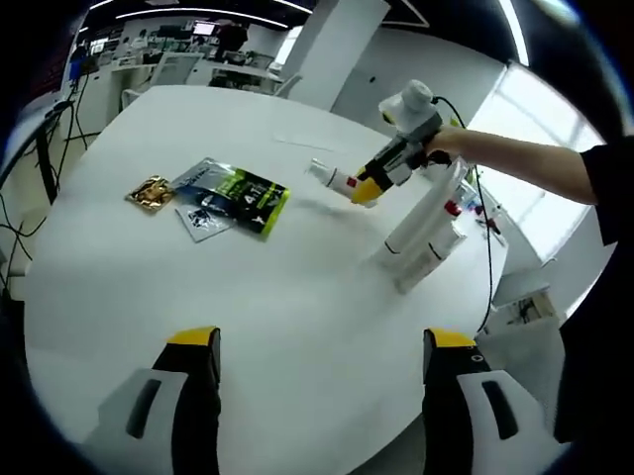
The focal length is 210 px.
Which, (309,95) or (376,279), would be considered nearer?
(376,279)

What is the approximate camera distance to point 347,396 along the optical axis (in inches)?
6.16

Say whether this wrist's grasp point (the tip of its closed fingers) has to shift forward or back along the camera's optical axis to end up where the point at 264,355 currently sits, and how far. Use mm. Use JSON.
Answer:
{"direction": "forward", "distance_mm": 33}

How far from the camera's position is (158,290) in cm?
14.6

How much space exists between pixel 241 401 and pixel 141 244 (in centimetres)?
18.2

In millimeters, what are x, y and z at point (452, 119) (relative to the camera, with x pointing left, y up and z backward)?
(-705, 642, -837)

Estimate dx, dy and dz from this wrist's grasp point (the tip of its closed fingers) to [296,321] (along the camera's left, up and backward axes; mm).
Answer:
(22, -32, -70)

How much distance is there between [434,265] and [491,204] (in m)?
2.454

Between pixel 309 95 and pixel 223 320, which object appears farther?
pixel 309 95

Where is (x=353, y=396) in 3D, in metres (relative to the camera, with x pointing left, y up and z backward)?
(-0.030, -0.152, -0.158)

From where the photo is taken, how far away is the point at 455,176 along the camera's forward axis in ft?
0.656

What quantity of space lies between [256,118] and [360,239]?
485mm

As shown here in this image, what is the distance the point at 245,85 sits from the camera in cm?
255.0

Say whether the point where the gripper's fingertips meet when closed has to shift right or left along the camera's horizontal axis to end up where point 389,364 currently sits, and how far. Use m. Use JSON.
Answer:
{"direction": "right", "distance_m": 0.080}

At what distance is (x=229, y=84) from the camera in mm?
2496

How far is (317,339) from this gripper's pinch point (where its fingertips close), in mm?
81

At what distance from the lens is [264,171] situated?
1.135 feet

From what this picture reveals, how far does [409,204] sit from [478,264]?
0.317 m

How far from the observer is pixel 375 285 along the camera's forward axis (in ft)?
0.902

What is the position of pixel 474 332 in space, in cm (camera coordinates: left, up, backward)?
(-29.6, -18.3, -29.7)

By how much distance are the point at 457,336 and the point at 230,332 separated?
17.2cm

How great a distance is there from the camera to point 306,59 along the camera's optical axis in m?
2.028

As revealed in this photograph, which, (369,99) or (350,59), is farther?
(369,99)

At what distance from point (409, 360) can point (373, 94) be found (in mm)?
3567

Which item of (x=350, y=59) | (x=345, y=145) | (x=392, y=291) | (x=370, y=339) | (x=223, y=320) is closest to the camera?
(x=223, y=320)

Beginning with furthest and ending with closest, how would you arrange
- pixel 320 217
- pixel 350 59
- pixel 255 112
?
pixel 350 59, pixel 255 112, pixel 320 217

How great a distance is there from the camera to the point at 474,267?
1.624 ft
